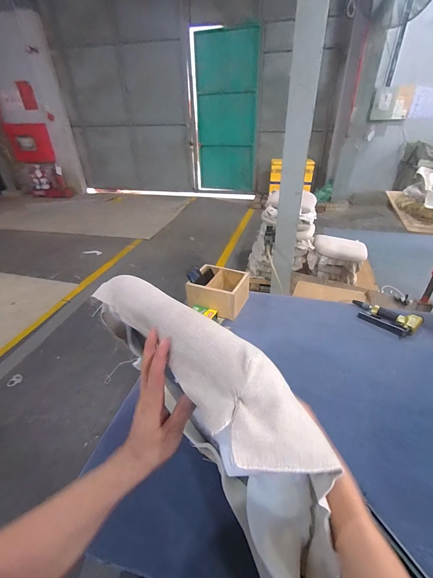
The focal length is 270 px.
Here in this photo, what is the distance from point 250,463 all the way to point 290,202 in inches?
57.75

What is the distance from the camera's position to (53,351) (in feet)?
6.71

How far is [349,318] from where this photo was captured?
1.11 m

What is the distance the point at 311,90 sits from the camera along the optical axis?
1.25 meters

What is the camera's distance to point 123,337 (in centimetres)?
63.6

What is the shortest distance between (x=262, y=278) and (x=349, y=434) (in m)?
1.89

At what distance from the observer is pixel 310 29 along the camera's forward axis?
1131 millimetres

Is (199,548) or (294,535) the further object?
(199,548)

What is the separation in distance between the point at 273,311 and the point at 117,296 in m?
0.76

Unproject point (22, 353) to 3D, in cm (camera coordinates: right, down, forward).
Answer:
(-146.5, 49.0, 204.5)

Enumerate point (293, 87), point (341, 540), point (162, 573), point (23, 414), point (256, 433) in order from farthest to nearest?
1. point (23, 414)
2. point (293, 87)
3. point (162, 573)
4. point (341, 540)
5. point (256, 433)

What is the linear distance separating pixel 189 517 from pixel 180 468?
3.89 inches

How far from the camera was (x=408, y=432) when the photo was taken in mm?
696

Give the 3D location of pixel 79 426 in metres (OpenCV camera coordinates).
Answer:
(-0.797, 0.797, 1.567)

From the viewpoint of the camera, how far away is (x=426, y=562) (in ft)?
1.70

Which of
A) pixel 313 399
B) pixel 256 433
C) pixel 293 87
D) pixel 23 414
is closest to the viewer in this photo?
pixel 256 433

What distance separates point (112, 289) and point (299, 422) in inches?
17.20

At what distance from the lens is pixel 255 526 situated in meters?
0.44

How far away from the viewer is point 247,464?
0.25 metres

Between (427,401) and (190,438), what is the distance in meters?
0.68

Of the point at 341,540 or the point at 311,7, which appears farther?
the point at 311,7

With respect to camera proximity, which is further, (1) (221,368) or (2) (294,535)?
(2) (294,535)

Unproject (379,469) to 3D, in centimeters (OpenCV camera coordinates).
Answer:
(38.6, 42.7, 64.0)
